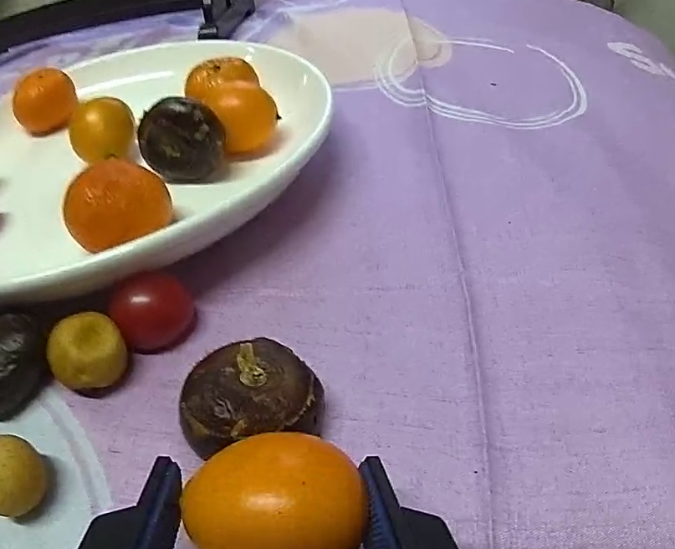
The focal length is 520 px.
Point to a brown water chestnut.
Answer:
[251, 396]

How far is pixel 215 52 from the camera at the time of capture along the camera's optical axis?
324 mm

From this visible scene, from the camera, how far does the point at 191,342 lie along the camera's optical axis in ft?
0.585

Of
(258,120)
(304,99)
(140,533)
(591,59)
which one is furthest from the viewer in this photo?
(591,59)

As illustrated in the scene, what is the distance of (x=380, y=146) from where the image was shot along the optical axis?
0.881 feet

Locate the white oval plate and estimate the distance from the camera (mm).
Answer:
(0, 281), 150 mm

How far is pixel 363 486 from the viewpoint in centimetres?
10.5

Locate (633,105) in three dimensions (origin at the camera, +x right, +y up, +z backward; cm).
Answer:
(21.2, 12.5, -31.0)

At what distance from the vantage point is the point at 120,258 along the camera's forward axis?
6.26 inches

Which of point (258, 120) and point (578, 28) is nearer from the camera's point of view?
point (258, 120)

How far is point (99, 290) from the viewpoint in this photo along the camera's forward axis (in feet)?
0.595

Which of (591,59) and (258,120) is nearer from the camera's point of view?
(258,120)

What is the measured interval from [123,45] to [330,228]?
0.351 m

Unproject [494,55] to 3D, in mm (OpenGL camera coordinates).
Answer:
(122, 167, -355)

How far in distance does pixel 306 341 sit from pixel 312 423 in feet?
0.134

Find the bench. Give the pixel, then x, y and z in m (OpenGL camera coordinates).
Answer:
[602,315], at (0.103, -0.012, -0.180)

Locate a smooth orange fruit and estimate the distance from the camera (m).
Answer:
[273,511], 0.091 m

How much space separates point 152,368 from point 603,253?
7.45 inches

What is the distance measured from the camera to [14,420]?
152mm

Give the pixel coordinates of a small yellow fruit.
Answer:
[8, 475]

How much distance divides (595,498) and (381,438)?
2.73 inches

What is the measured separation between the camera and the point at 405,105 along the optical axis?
0.980ft
